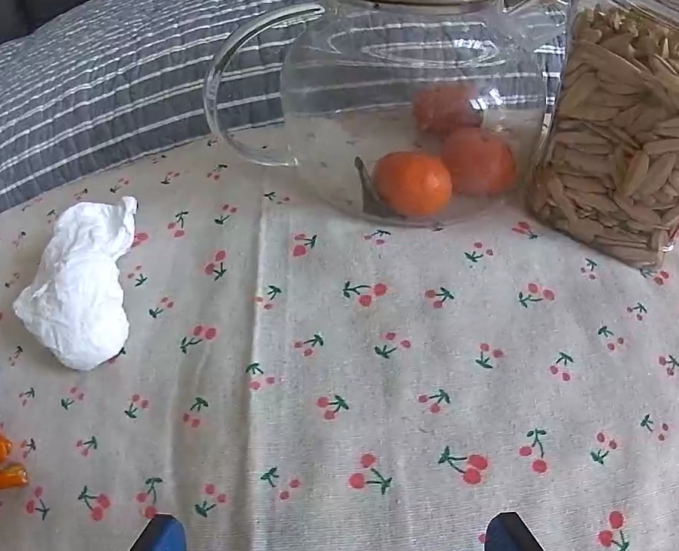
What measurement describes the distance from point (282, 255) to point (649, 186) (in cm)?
17.8

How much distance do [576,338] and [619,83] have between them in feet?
0.382

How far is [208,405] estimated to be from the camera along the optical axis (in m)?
0.181

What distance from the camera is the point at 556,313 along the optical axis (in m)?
0.194

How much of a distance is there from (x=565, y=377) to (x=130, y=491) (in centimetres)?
18.9

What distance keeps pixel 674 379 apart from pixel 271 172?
23.5 cm

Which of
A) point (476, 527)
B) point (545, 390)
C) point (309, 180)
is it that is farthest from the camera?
point (309, 180)

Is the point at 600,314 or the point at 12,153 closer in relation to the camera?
the point at 600,314

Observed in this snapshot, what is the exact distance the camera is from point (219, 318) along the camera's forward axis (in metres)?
0.207

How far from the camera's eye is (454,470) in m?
0.154

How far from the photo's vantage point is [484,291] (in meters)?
0.203

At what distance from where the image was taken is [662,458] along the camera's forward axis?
0.480 ft

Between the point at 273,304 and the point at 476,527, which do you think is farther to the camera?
the point at 273,304

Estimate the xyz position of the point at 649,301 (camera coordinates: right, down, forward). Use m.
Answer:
(0.153, 0.003, 0.195)

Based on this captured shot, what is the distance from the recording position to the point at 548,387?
0.171 m

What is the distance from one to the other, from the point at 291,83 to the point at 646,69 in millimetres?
163

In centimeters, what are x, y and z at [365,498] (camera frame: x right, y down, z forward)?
(0.9, 7.8, 15.0)

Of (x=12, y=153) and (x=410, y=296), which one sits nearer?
(x=410, y=296)

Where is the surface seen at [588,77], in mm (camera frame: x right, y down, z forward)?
(105, -94, 171)

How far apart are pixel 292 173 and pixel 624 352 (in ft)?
0.641

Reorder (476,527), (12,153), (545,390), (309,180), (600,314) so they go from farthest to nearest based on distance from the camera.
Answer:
(12,153)
(309,180)
(600,314)
(545,390)
(476,527)

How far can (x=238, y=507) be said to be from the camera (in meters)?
0.152

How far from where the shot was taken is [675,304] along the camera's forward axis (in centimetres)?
19.4
